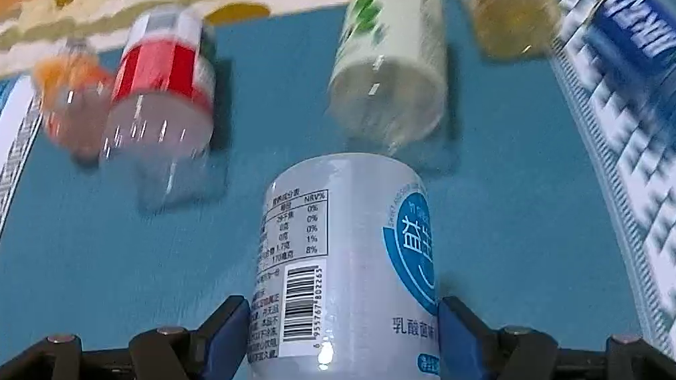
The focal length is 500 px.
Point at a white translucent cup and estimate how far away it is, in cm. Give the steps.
Pixel: (346, 272)
Opposite edges: (254, 287), (436, 283)
Apparent size = √((436 - 254)² + (287 - 283)²) = 182 px
True size ≈ 5.1 cm
Distance = focal length · true size / apparent size = 500 · 5.1 / 182 = 14.0 cm
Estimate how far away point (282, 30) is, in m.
0.362
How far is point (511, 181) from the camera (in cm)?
25.9
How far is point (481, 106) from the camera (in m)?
0.290
